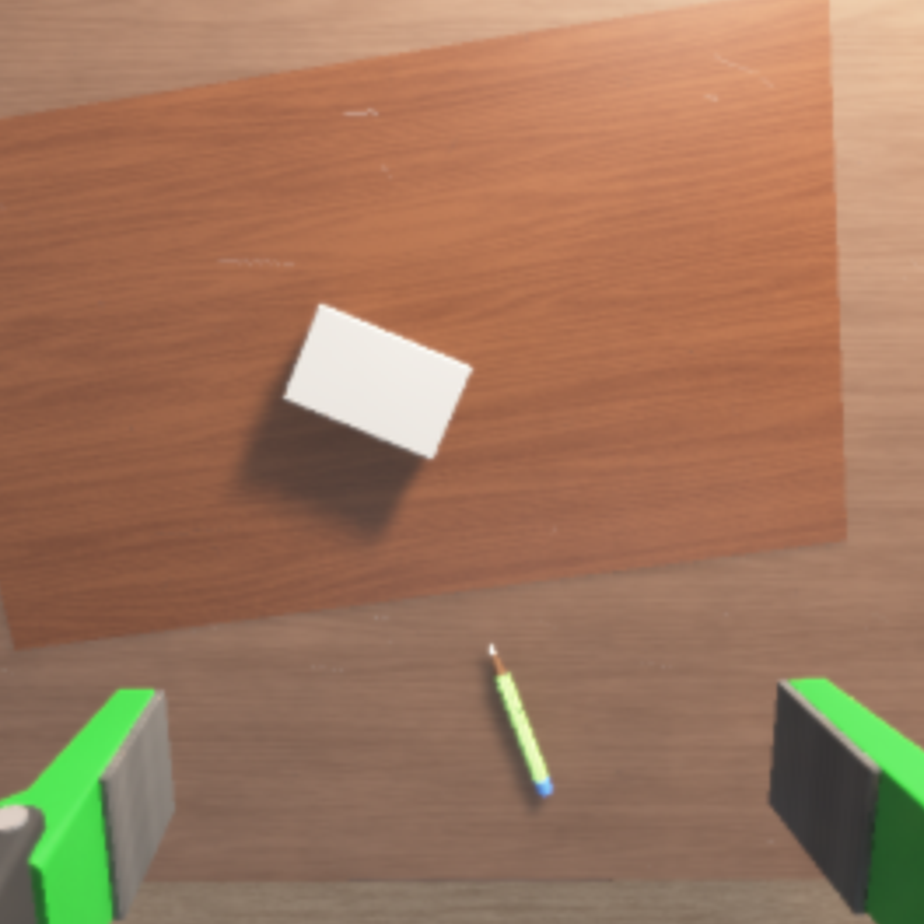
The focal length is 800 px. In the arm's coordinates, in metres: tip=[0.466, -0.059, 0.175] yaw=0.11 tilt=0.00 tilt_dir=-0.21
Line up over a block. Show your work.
Block: at (376, 383)
Where the gripper would land: (419, 463)
Error right in the image ≈ -0.020 m
Error up in the image ≈ 0.041 m
Image right, in the arm's axes = (cos(yaw), sin(yaw)) = (cos(0.11), sin(0.11)) = (0.994, 0.110)
Image up, in the arm's axes = (-sin(yaw), cos(yaw)) = (-0.110, 0.994)
Move = error right × image right + error up × image up = -0.020 × (0.994, 0.110) + 0.041 × (-0.110, 0.994) = (-0.024, 0.039) m
Goal = tip + move = (0.466, -0.059) + (-0.024, 0.039) = (0.442, -0.020) m
Length of the move = √((-0.024)² + 0.039²) = 0.046 m
Lined up before the move (within 0.02 m)? 0.046 ≥ 0.02, so no
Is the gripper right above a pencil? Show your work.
Pencil: at (519, 726)
Where the gripper would land: (419, 463)
Error right in the image ≈ 0.048 m
Error up in the image ≈ -0.136 m
Image right, in the arm's axes = (cos(yaw), sin(yaw)) = (cos(0.11), sin(0.11)) = (0.994, 0.110)
Image up, in the arm's axes = (-sin(yaw), cos(yaw)) = (-0.110, 0.994)
Move = error right × image right + error up × image up = 0.048 × (0.994, 0.110) + (-0.136) × (-0.110, 0.994) = (0.063, -0.130) m
Goal = tip + move = (0.466, -0.059) + (0.063, -0.130) = (0.529, -0.189) m
Length of the move = √(0.063² + (-0.130)²) = 0.144 m
Lined up (within 0.02 m)? 0.144 ≥ 0.02, so no
